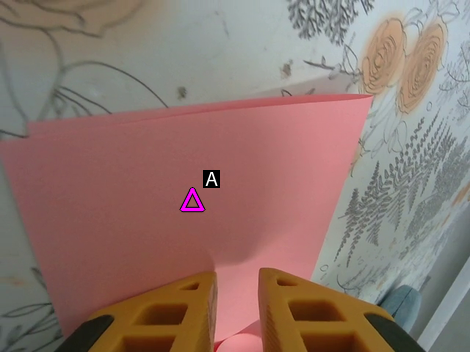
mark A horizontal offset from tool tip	left 1.2cm
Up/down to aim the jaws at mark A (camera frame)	up
